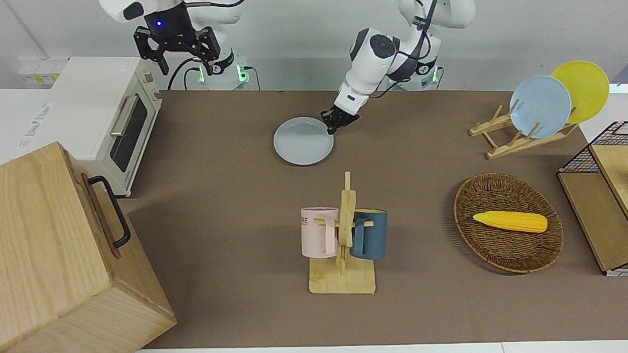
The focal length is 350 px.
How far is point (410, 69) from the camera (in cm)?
94.7
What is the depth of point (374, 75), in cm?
88.2
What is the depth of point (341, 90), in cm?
93.9
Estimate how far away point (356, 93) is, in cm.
93.4
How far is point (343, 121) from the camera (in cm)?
106.9
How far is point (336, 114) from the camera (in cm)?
103.2
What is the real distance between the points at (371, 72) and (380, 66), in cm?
2.7
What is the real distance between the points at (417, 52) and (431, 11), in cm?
10.4
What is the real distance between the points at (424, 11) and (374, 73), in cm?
21.2
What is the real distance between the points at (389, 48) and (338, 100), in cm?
18.1
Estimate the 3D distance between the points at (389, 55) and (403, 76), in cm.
12.6
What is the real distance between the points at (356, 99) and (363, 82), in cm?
5.3
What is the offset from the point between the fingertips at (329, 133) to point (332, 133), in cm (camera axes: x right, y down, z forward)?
0.9, 0.1, -1.1
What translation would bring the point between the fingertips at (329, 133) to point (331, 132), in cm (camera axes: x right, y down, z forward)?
0.7, -0.1, -2.1
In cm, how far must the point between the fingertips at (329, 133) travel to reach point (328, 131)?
2.5
